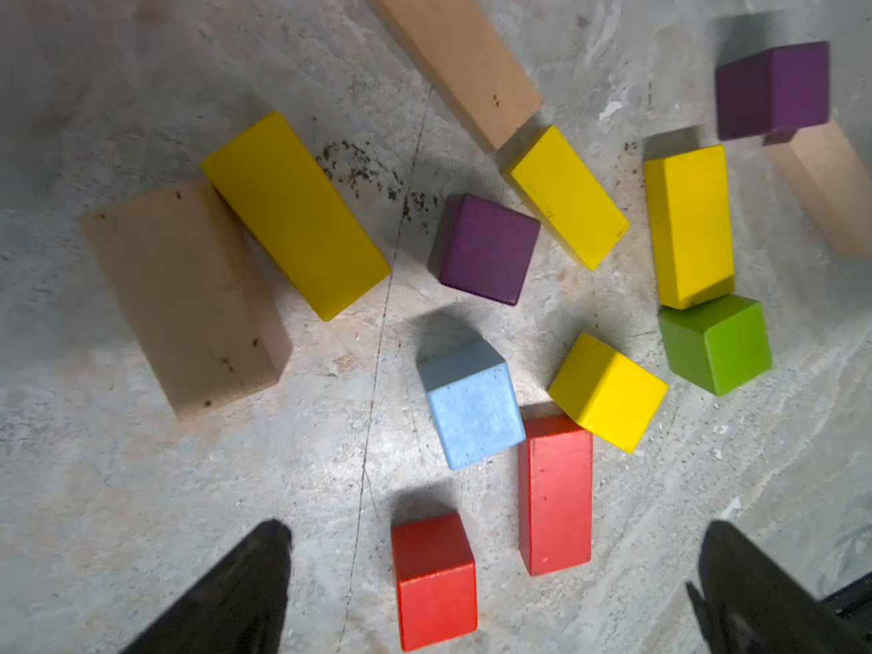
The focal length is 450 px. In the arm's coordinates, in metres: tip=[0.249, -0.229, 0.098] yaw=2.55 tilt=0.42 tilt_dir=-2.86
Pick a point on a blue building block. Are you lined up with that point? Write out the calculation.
Blue building block: pixel (468, 376)
Where the gripper would land: (443, 410)
Error right in the picture ≈ 0.009 m
Error up in the picture ≈ 0.011 m
Picture right, in the arm's axes = (cos(yaw), sin(yaw)) = (cos(2.55), sin(2.55)) = (-0.830, 0.558)
Picture up, in the arm's axes = (-sin(yaw), cos(yaw)) = (-0.558, -0.830)
Move = error right · picture right + error up · picture up = 0.009 · (-0.830, 0.558) + 0.011 · (-0.558, -0.830) = (-0.014, -0.004) m
Target = tip + move = (0.249, -0.229) + (-0.014, -0.004) = (0.235, -0.233) m
Length of the move = √((-0.014)² + (-0.004)²) = 0.015 m
Lined up (within 0.02 m)? 0.015 < 0.02, so yes
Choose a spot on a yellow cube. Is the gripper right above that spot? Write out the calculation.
Yellow cube: pixel (268, 176)
Where the gripper would land: (443, 410)
Error right in the picture ≈ -0.052 m
Error up in the picture ≈ 0.074 m
Picture right, in the arm's axes = (cos(yaw), sin(yaw)) = (cos(2.55), sin(2.55)) = (-0.830, 0.558)
Picture up, in the arm's axes = (-sin(yaw), cos(yaw)) = (-0.558, -0.830)
Move = error right · picture right + error up · picture up = -0.052 · (-0.830, 0.558) + 0.074 · (-0.558, -0.830) = (0.002, -0.090) m
Target = tip + move = (0.249, -0.229) + (0.002, -0.090) = (0.251, -0.319) m
Length of the move = √(0.002² + (-0.090)²) = 0.090 m
Lined up (within 0.02 m)? 0.090 ≥ 0.02, so no
